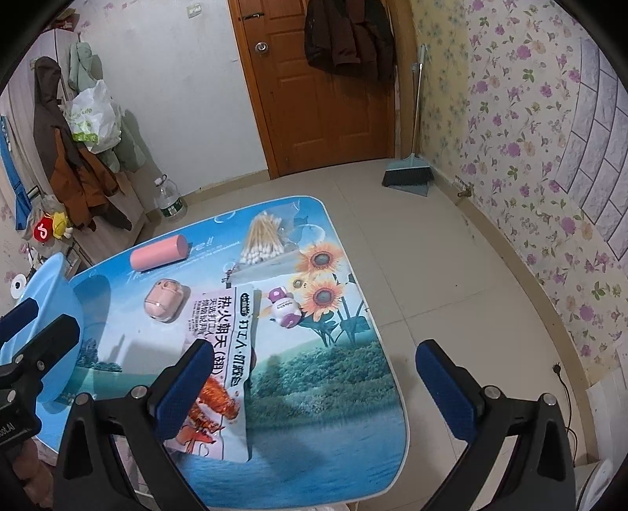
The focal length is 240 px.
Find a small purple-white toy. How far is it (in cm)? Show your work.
Pixel: (286, 313)
Edges: (269, 292), (297, 323)
Size in pixels = √((297 - 269)² + (323 - 292)²) = 42 px
Physical size ≈ 3.6 cm
Depth = focal length · physical size / size in pixels = 240 · 3.6 / 42 = 20.6 cm
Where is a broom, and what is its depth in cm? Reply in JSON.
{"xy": [411, 174], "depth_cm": 120.2}
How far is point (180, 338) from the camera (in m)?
0.201
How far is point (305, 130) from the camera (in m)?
1.317
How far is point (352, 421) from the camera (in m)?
0.139
